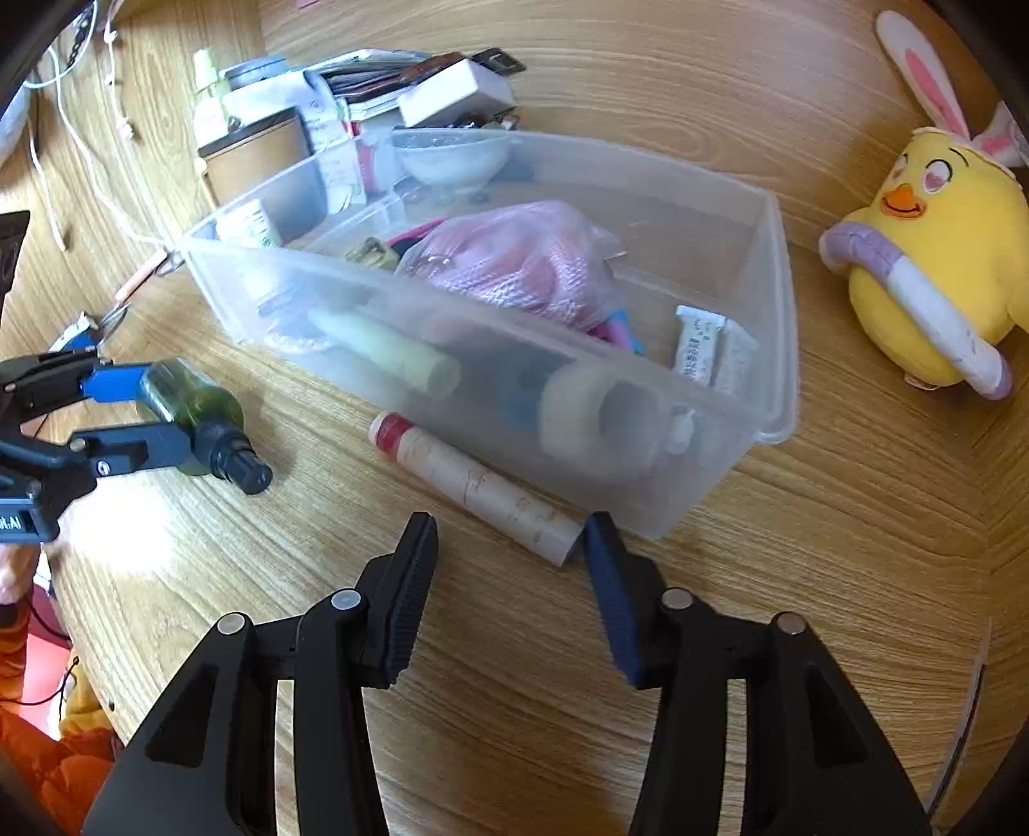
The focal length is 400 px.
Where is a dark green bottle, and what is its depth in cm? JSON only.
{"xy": [177, 393], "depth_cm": 12.4}
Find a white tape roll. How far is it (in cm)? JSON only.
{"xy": [605, 425], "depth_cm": 8.8}
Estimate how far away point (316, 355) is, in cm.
15.2
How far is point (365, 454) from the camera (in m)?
0.148
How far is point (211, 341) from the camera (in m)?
0.203
